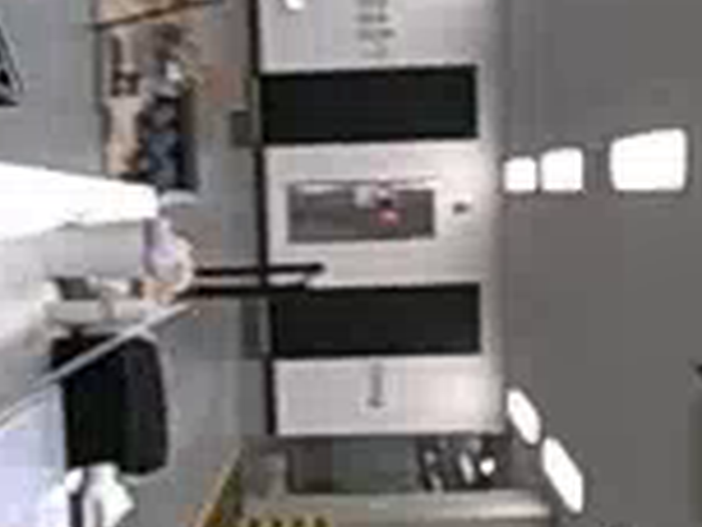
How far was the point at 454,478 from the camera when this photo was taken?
8653 mm

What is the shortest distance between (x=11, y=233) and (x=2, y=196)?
56mm

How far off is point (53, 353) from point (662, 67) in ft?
13.11

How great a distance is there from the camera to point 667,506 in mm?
4895

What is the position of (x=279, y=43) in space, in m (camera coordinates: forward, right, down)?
(8.017, -0.561, -1.716)

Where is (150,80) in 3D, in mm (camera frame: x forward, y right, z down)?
(5094, -1005, -907)

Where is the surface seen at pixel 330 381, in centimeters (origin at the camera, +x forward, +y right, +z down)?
(858.6, -17.7, 102.5)

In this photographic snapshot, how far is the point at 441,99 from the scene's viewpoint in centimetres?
819.4

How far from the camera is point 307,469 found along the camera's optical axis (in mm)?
8556

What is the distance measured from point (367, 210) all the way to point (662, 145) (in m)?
3.75

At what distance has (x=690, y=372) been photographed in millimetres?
4515

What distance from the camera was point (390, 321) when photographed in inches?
335.55

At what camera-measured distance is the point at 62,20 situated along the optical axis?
3909mm

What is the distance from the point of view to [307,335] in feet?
27.91

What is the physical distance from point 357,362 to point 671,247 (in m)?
4.17

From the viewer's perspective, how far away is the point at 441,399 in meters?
8.66

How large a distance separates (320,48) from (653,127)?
11.901 ft

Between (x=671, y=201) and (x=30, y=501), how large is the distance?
3982 millimetres
